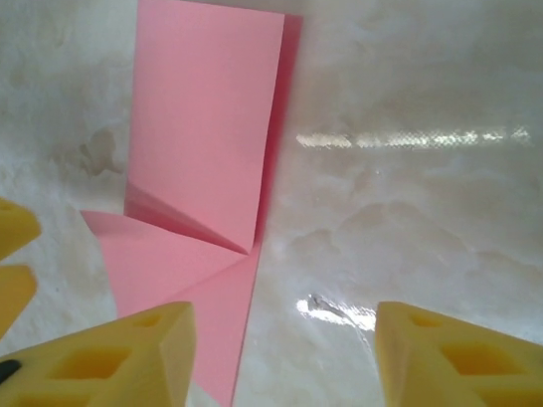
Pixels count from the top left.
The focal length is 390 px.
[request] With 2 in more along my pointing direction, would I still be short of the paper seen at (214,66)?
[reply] Yes.
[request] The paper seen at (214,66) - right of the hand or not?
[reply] No.
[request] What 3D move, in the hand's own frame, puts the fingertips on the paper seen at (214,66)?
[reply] 1.2 in left / 1.6 in up / 4.2 in forward.
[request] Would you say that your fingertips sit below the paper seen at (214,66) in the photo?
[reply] Yes.
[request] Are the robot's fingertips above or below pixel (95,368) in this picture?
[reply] Above.
